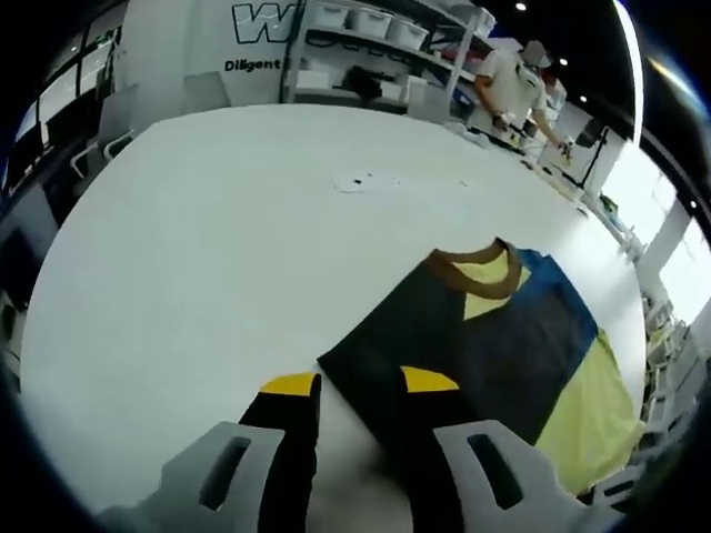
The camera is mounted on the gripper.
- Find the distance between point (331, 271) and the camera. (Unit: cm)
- It's roughly 18.2 cm from the lens.
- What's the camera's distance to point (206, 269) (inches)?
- 6.1 in.
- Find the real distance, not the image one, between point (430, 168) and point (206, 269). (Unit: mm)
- About 396 mm, straight-line.
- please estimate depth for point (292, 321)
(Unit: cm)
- Approximately 14.7 cm.
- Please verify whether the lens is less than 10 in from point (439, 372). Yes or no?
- Yes.
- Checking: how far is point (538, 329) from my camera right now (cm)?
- Close to 17.8 cm.
